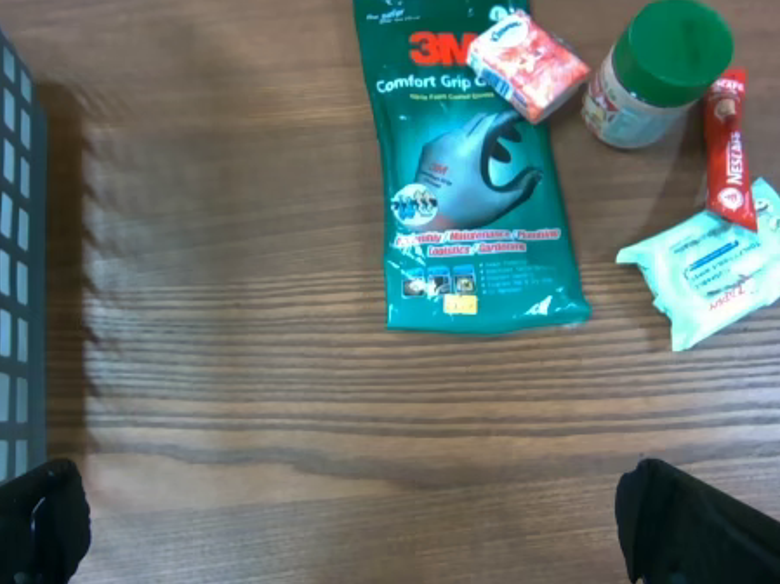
If this photo were mirrored side-to-side, on which side of centre would the red packet seen at [728, 167] be: left or right? Answer: left
If only the gripper can be moved, which way, left or right, should it go in the camera image to line up with the red packet seen at [728, 167]? Answer: right
If the gripper's shell got scuffed by the jar, which side, left or right in the camera's view, would the scuff least likely be on? Answer: left
Which side, left or right, should the arm veer to avoid clipping the jar? Answer: left
